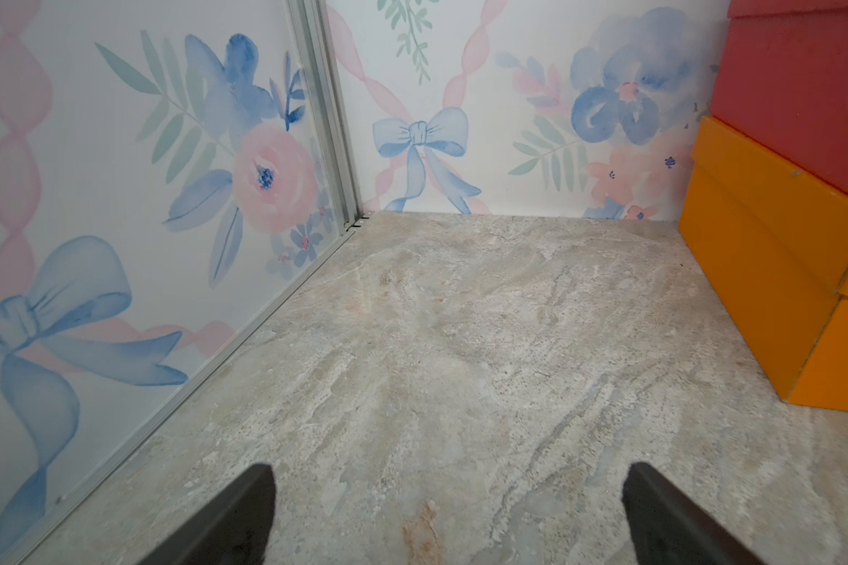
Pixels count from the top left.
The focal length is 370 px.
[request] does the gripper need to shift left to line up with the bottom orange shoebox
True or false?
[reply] False.
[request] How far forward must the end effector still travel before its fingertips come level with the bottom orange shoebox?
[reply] Approximately 98 millimetres.
